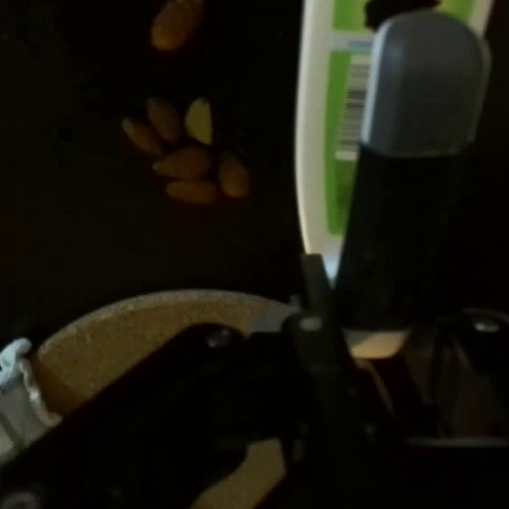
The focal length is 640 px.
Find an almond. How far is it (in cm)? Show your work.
Position in the image: (186, 165)
Edges: (164, 176), (209, 153)
Size in the image = √((209 − 164)² + (176 − 153)²) = 51 px
True size ≈ 1.8 cm
Depth = focal length × true size / size in the image = 640 × 1.8 / 51 = 22.6 cm
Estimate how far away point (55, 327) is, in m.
0.26
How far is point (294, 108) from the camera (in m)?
0.22
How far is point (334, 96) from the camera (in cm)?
15.2
